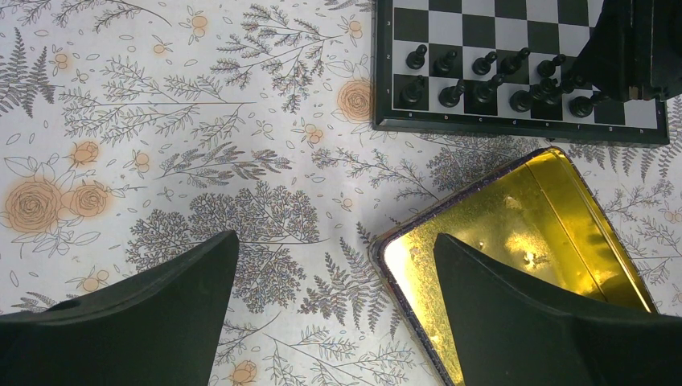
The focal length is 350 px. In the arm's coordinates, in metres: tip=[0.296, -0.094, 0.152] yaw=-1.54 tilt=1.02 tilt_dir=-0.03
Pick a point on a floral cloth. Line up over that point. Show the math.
Floral cloth: pixel (186, 106)
Where the gripper would land: (321, 242)
Gap right in the image ≈ -0.117 m
Gap up in the image ≈ 0.114 m
Image right, in the arm's axes = (cos(yaw), sin(yaw)) = (cos(-1.54), sin(-1.54)) = (0.031, -1.000)
Image up, in the arm's axes = (-sin(yaw), cos(yaw)) = (1.000, 0.031)
Move = gap right × image right + gap up × image up = -0.117 × (0.031, -1.000) + 0.114 × (1.000, 0.031) = (0.110, 0.121) m
Target = tip + move = (0.296, -0.094) + (0.110, 0.121) = (0.406, 0.027) m
Length of the move = √(0.110² + 0.121²) = 0.164 m
Lined up already (within 0.02 m)? 0.164 ≥ 0.02, so no
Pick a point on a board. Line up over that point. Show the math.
Board: pixel (474, 27)
Where the gripper would land: (321, 242)
Gap right in the image ≈ 0.136 m
Gap up in the image ≈ 0.194 m
Image right, in the arm's axes = (cos(yaw), sin(yaw)) = (cos(-1.54), sin(-1.54)) = (0.031, -1.000)
Image up, in the arm's axes = (-sin(yaw), cos(yaw)) = (1.000, 0.031)
Move = gap right × image right + gap up × image up = 0.136 × (0.031, -1.000) + 0.194 × (1.000, 0.031) = (0.198, -0.130) m
Target = tip + move = (0.296, -0.094) + (0.198, -0.130) = (0.494, -0.224) m
Length of the move = √(0.198² + (-0.130)²) = 0.237 m
Lined up already (within 0.02 m)? 0.237 ≥ 0.02, so no
